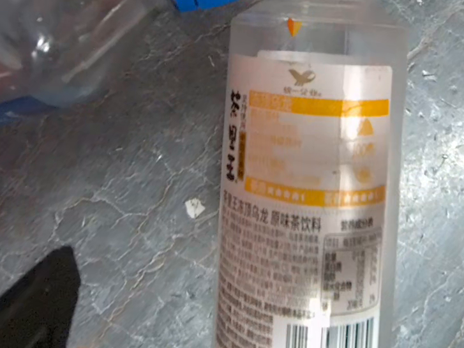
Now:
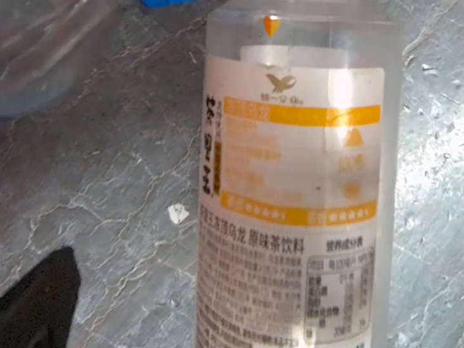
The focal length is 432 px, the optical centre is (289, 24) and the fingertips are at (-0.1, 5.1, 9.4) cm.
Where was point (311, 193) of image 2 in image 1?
[328, 177]
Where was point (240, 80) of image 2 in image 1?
[264, 75]
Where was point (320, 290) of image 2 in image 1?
[335, 266]
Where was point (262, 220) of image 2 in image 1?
[283, 201]
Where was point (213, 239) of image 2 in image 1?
[236, 221]
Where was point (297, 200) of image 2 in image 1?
[315, 183]
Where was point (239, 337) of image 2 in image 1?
[260, 310]
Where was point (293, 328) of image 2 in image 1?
[310, 300]
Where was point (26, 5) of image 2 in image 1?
[73, 6]
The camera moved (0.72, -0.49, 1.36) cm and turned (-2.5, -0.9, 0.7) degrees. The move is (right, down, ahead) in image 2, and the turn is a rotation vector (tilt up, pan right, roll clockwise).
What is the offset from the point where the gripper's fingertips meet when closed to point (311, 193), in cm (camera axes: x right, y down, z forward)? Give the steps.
Match in image 1: (328, 177)
Lens distortion: small
Corrected for the turn = (328, 177) rotated by (2.5, 0.9, -0.7) degrees = (336, 156)
Disparity in y = 156 − 193 = -37 px
Pixels from centre = 156 − 24 = 132 px
Depth = (focal length × move down − pixels from centre × move ahead) / disparity = (432 × (-0.49) − 132 × 1.36) / (-37) = (-211.68 − 179.52) / (-37) = -391.2 / (-37) = 10.6 cm
Right of the camera ≈ 0.6 cm
Down from the camera ≈ 3.9 cm
From the fingertips = (right, down, depth) − fingertips = (0.6, 3.9, 10.6) − (-0.1, 5.1, 9.4) = (0.7, -1.2, 1.2) cm
Would closing now pinch that exact spot? no
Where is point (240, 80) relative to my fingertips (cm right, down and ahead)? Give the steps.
Match in image 1: (264, 75)
Lens distortion: small
Corrected for the turn = (264, 75) rotated by (2.5, 0.9, -0.7) degrees = (271, 56)
Disparity in x = 271 − 240 = 31 px
Pixels from centre = 271 − 289 = -18 px
Depth = (focal length × move right − pixels from centre × move ahead) / disparity = (432 × 0.72 − (-18) × 1.36) / 31 = (311.04 − (-24.48)) / 31 = 335.52 / 31 = 10.8 cm
Right of the camera = (x − centre x) × depth / focal length = (240 − 289) × 10.8 / 432 = -1.2 cm
Down from the camera = (y − centre y) × depth / focal length = (80 − 24) × 10.8 / 432 = 1.4 cm
From the fingertips = (right, down, depth) − fingertips = (-1.2, 1.4, 10.8) − (-0.1, 5.1, 9.4) = (-1.1, -3.7, 1.4) cm
Would closing now pinch that exact spot? no
